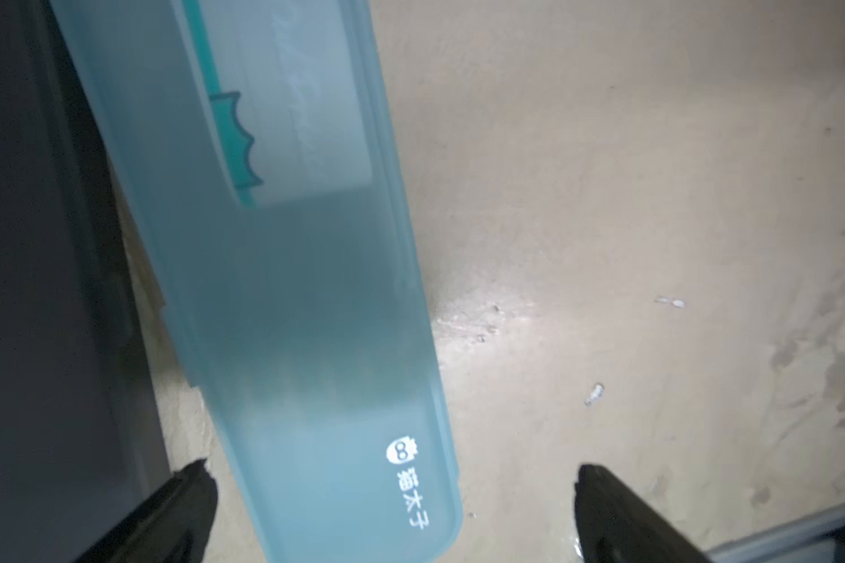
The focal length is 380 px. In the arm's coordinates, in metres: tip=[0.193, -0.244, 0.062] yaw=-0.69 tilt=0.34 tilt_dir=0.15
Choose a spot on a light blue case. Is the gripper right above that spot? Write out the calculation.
Light blue case: pixel (221, 37)
Spot straight below the gripper: (377, 407)
Error right in the picture ≈ -0.038 m
Error up in the picture ≈ 0.104 m
Picture right, in the arm's axes = (cos(yaw), sin(yaw)) = (cos(-0.69), sin(-0.69)) = (0.771, -0.637)
Picture up, in the arm's axes = (-sin(yaw), cos(yaw)) = (0.637, 0.771)
Move = error right × picture right + error up × picture up = -0.038 × (0.771, -0.637) + 0.104 × (0.637, 0.771) = (0.037, 0.104) m
Goal = tip + move = (0.193, -0.244) + (0.037, 0.104) = (0.230, -0.140) m
Distance to move = √(0.037² + 0.104²) = 0.110 m
Lined up (within 0.02 m)? 0.110 ≥ 0.02, so no
